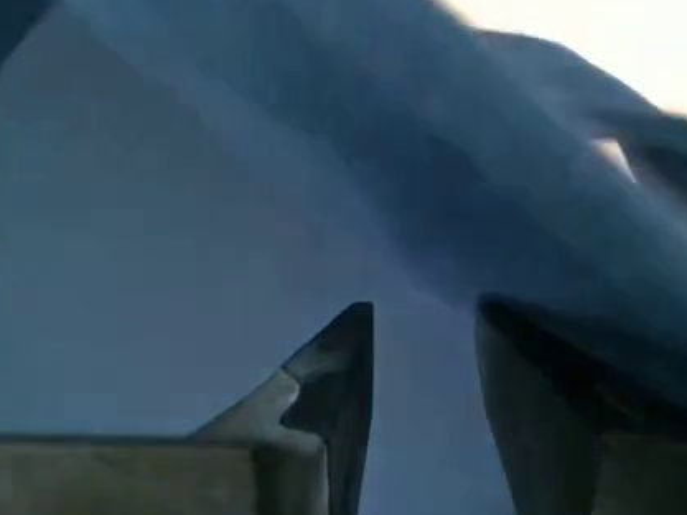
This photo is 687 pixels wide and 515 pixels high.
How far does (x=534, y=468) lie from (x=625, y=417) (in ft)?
0.077

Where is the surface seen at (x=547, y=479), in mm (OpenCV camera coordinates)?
(29, 32, 76)

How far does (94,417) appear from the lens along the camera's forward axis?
0.693 feet

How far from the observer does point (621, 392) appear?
0.067m

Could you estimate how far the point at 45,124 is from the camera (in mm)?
176

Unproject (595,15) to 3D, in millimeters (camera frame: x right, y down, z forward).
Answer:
(71, -68, 143)

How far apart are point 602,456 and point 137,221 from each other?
162 mm

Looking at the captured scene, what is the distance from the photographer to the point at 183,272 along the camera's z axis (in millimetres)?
187

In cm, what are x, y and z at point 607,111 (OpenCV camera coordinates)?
(7.8, -4.4, 15.2)

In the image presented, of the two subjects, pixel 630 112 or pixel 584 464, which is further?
pixel 630 112

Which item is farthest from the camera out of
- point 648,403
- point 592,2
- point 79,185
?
point 79,185

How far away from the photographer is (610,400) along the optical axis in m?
0.065

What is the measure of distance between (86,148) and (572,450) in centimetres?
16.8

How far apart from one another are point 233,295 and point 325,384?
122mm

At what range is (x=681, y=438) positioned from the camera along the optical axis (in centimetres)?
5.6

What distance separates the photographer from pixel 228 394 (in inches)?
7.90

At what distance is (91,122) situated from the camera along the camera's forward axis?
0.174 meters

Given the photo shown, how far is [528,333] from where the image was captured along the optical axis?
3.47 inches

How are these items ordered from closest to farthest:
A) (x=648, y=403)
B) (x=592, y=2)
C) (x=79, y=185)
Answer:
(x=648, y=403) < (x=592, y=2) < (x=79, y=185)

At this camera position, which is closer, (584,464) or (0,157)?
(584,464)

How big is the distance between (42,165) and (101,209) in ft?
0.077

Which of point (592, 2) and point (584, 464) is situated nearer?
point (584, 464)

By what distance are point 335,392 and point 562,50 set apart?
0.127 m
